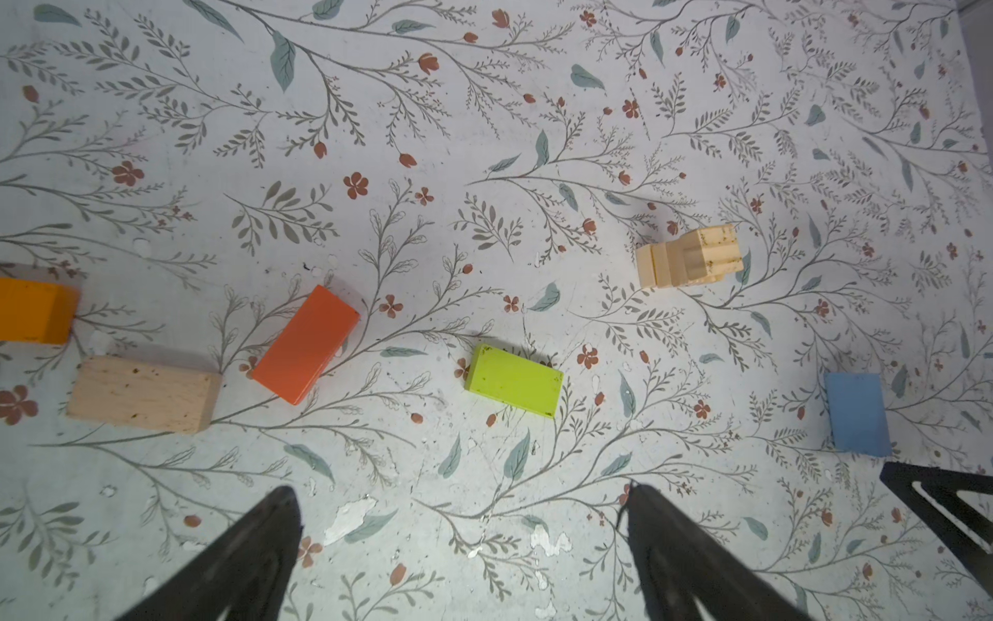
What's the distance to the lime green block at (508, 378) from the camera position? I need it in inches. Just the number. 8.9
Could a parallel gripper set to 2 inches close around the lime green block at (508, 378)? yes
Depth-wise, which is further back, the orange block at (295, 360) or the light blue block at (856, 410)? light blue block
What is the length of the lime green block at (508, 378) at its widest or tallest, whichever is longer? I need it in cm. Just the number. 6.2
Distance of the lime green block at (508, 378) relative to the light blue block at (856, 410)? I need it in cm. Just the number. 30.0
